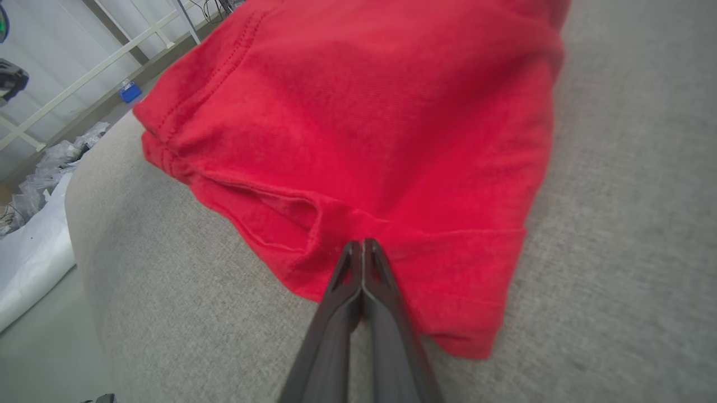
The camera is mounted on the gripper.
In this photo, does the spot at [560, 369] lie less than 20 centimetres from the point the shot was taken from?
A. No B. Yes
B.
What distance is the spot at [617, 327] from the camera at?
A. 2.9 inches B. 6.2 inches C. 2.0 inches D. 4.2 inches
A.
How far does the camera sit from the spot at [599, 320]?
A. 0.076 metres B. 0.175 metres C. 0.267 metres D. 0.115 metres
A.
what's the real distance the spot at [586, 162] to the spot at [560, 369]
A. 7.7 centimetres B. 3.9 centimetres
A.
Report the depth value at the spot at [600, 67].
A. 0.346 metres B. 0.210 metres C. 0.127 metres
C.
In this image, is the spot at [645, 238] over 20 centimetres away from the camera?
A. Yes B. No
B.
